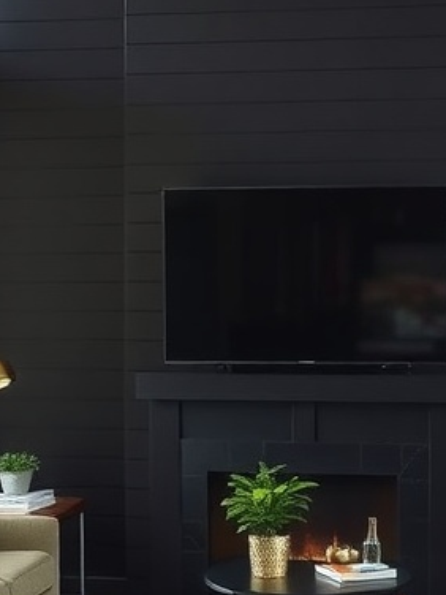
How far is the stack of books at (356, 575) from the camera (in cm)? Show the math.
Opposite edges: (315, 573), (397, 574)
Real size ≈ 26.6 cm
Apparent size = √((397 − 315)² + (574 − 573)²) = 82 px
Focal length ≈ 1350 px
Distance = focal length × real size ÷ apparent size = 1350 × 26.6 ÷ 82 = 437.9 cm
